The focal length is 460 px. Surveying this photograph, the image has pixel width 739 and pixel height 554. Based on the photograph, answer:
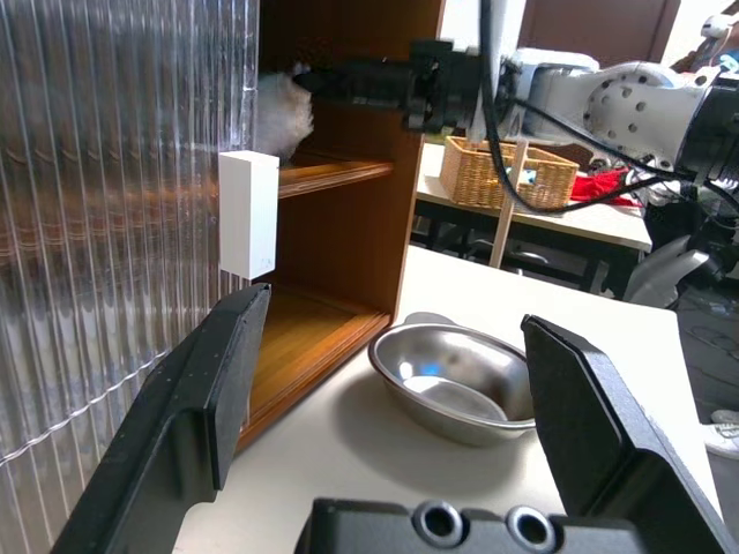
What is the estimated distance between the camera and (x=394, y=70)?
30.5cm

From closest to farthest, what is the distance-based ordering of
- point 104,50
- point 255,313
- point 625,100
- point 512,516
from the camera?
point 512,516, point 255,313, point 104,50, point 625,100

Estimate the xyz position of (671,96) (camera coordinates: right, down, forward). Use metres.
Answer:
(0.182, -0.111, 0.270)

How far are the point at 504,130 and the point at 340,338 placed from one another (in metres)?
0.227

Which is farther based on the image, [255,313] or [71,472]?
[71,472]

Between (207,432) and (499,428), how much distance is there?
0.287m

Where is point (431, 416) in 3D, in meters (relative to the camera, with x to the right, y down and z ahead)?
(0.045, 0.101, 0.336)

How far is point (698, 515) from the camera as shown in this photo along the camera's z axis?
0.201 feet

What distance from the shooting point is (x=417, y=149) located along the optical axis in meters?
0.400

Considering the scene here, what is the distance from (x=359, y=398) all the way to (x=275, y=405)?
8.0 cm

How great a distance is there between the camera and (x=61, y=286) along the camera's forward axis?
167mm

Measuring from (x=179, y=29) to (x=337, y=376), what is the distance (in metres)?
0.299

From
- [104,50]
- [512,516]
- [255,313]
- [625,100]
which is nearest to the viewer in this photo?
[512,516]

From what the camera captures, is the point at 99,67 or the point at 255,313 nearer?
the point at 255,313

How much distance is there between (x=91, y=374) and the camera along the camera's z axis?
0.189 meters

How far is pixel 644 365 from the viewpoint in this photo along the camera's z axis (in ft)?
1.655

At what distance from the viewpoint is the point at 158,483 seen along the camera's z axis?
64mm

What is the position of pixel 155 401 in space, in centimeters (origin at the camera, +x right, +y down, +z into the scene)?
(-3.3, 1.9, 6.9)

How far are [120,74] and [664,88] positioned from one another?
0.294 m

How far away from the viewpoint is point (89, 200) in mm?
167

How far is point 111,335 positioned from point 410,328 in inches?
10.88

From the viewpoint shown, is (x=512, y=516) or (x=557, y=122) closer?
(x=512, y=516)

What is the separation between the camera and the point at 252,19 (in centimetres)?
21.0
